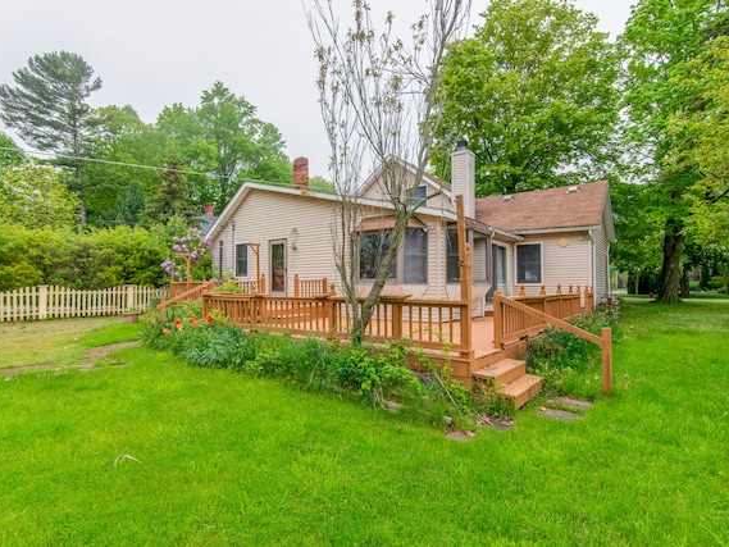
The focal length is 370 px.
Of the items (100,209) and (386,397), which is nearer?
(386,397)

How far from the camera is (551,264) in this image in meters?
11.8

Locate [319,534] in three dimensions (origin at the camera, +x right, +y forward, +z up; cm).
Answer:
(-26, 218, -154)

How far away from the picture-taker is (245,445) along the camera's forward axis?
326 centimetres

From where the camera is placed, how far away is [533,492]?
2.62 m

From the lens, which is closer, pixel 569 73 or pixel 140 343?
pixel 140 343

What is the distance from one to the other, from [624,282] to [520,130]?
34884 mm

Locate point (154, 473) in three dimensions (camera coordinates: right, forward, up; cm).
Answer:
(-159, 279, -151)

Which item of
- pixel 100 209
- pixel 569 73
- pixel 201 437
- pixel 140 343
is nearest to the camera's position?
pixel 201 437

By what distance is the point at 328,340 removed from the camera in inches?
202

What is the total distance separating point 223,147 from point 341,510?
32768 millimetres

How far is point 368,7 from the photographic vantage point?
14.3 feet

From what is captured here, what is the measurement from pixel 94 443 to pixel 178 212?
21185mm

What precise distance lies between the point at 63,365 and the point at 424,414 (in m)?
5.72

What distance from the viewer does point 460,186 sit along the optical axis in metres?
11.0

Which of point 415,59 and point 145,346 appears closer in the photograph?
point 415,59

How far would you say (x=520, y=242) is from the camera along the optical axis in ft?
40.1

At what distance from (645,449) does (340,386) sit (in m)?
3.01

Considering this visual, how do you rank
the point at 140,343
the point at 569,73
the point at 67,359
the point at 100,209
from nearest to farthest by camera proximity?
the point at 67,359 < the point at 140,343 < the point at 569,73 < the point at 100,209

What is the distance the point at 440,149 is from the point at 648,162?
53.7 ft

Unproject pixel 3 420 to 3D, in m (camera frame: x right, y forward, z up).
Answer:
(-3.56, 3.62, -1.45)

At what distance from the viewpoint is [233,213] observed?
12672 mm

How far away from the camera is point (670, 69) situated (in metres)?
13.2
